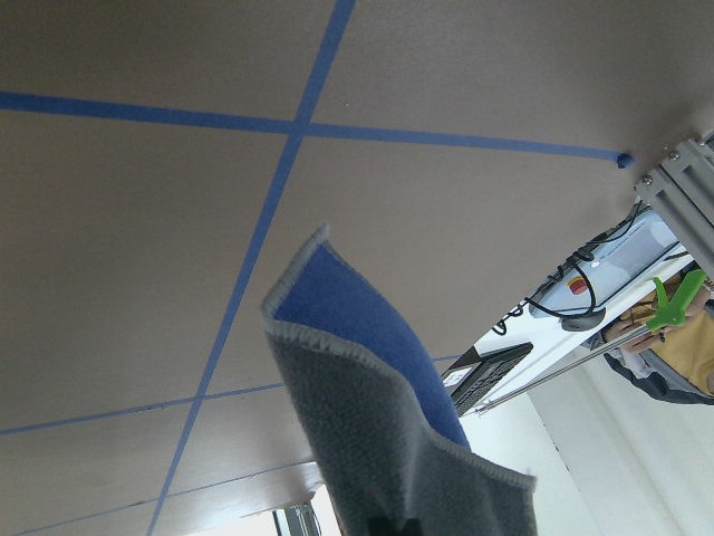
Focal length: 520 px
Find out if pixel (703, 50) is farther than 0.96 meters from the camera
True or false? false
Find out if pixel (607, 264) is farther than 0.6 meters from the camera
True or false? true
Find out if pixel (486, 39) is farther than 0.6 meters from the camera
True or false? false
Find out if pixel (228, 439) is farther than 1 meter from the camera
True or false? false
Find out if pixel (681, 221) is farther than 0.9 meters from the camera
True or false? false
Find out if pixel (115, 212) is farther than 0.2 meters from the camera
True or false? true
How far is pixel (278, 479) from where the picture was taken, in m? ~1.061 meters
